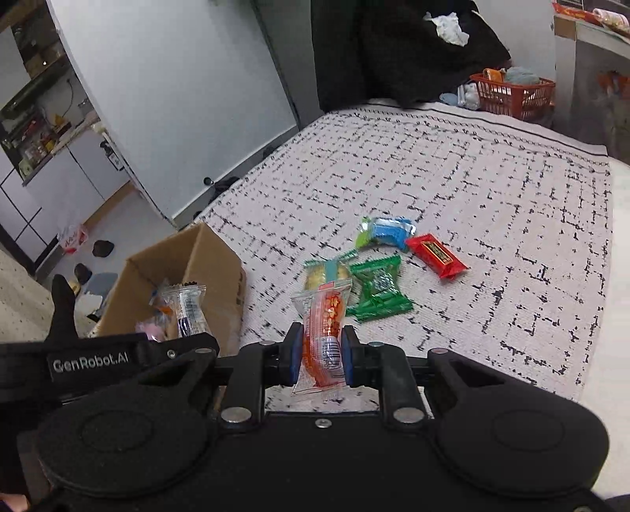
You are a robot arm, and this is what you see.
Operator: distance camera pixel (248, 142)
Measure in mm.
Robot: 1505 mm.
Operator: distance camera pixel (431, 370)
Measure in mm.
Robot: 82 mm.
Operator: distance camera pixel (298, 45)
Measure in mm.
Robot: 1185 mm.
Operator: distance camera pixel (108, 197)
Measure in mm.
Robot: 2008 mm.
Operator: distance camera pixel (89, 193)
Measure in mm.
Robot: 1859 mm.
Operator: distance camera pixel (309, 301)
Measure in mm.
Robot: 153 mm.
